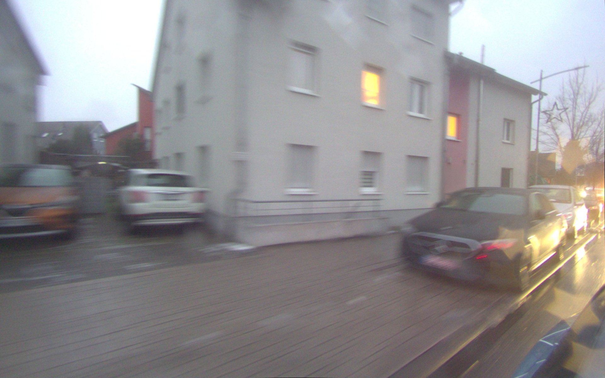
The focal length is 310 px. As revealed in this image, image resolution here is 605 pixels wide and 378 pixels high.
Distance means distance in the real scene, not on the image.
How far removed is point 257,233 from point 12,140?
970cm

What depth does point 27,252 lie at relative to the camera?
5.65m

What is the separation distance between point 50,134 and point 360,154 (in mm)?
62786

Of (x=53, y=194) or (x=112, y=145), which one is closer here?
(x=53, y=194)

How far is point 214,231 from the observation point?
8.37m

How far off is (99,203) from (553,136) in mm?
19617

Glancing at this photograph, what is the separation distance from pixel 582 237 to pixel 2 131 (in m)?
17.6

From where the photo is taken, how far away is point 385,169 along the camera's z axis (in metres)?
10.5

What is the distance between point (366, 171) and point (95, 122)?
194 ft

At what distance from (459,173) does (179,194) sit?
11.9 metres

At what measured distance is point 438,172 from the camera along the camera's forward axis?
12.1m

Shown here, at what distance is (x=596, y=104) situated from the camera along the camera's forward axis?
13382 mm

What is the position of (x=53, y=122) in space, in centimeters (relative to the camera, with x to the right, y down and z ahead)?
(-4380, -1089, 5595)

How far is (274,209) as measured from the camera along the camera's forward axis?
27.3 ft

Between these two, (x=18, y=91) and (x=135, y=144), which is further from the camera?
(x=135, y=144)

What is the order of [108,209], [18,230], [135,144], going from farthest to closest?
[135,144]
[108,209]
[18,230]

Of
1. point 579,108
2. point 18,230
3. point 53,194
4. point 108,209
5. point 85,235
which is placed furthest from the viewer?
point 579,108

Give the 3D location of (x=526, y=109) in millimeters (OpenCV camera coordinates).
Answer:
(13691, -4364, 18775)

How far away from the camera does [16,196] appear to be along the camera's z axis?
579 centimetres

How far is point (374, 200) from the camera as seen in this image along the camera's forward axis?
10.3 meters

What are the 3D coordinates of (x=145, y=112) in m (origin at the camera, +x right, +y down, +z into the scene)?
(-14.32, -6.53, 29.23)

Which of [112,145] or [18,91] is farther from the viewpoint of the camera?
[112,145]

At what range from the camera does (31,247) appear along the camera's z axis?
5902 millimetres
